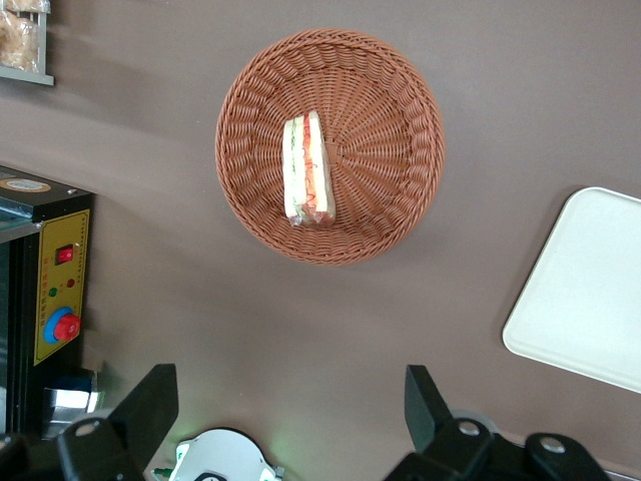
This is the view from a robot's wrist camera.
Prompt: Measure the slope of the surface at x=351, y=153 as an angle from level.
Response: 2°.

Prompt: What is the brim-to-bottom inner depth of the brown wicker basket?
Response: 4.6 cm.

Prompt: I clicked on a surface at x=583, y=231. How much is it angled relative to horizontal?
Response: 1°.

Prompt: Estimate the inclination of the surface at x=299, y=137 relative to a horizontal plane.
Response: 46°.

